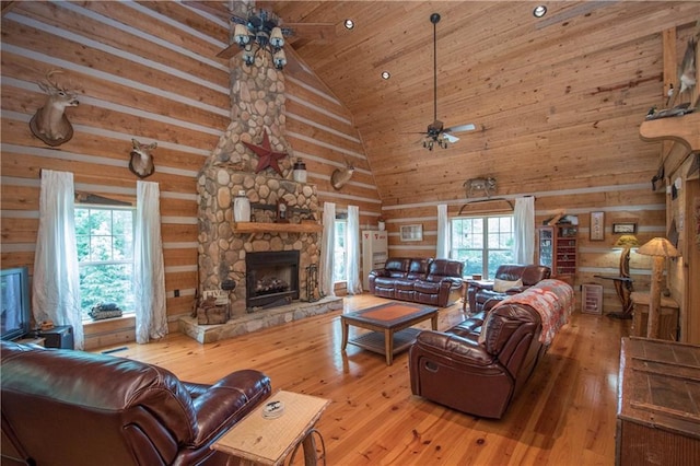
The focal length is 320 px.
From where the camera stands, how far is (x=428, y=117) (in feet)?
21.4

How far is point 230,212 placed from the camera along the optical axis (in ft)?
16.6

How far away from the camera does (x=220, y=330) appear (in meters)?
4.57

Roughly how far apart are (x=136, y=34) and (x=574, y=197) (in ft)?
26.2

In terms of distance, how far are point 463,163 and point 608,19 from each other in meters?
3.34

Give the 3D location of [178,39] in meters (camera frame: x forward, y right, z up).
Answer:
(4.86, -2.64, 2.97)

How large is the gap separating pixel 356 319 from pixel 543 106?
485 centimetres

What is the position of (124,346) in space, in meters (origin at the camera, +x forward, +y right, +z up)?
(4.34, -3.11, -1.56)

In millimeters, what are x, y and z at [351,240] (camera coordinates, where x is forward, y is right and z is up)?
(7934, 41, -179)

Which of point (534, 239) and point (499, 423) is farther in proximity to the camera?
point (534, 239)

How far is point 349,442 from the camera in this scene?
2.34 metres

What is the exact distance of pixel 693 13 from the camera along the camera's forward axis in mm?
3836

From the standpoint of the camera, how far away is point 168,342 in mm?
4465

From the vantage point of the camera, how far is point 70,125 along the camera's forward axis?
12.9ft

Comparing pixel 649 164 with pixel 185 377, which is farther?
pixel 649 164

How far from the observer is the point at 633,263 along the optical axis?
5715mm

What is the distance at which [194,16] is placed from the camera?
4.96 m

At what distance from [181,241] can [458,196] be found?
6094mm

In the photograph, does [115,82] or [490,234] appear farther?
[490,234]

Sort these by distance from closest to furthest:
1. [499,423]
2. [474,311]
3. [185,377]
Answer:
[499,423], [185,377], [474,311]

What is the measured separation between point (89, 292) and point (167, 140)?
7.91 feet

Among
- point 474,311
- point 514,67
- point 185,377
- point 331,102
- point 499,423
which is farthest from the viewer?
point 331,102

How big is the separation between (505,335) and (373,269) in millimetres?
6017
